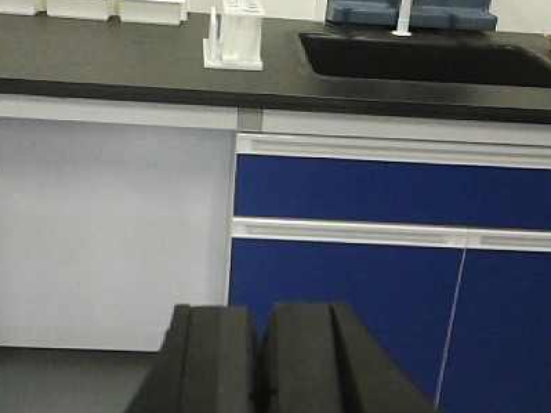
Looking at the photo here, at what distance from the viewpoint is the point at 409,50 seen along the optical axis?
4.998 ft

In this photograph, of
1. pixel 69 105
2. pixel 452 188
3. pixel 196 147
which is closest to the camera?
pixel 69 105

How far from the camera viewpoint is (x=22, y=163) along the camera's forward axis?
1.42 metres

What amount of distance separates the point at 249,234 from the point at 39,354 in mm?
753

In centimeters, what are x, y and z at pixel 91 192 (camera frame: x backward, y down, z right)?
(-144.7, -2.9, -39.1)

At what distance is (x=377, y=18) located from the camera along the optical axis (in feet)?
5.24

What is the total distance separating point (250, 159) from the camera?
1.06 meters

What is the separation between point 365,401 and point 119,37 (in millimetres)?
1303

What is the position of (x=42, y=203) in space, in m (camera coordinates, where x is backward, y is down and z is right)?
(-1.453, -0.006, -0.498)

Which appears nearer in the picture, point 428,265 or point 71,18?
point 428,265

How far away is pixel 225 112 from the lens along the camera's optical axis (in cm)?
102.4

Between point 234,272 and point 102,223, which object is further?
point 102,223

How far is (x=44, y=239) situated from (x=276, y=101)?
0.73 meters

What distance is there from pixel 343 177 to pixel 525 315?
41.2 cm

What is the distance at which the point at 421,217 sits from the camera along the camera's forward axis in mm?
1125

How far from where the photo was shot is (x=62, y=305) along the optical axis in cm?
155.2

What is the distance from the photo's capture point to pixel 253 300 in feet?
3.77

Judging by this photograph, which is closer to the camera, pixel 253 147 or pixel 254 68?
pixel 253 147

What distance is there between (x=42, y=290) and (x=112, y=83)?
71.5 cm

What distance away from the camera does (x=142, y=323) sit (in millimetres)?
1576

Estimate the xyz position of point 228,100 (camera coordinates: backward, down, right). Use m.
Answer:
(-1.008, -0.158, -0.070)

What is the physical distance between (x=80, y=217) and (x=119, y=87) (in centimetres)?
55.0

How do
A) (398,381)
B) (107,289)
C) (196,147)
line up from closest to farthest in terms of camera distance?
(398,381)
(196,147)
(107,289)
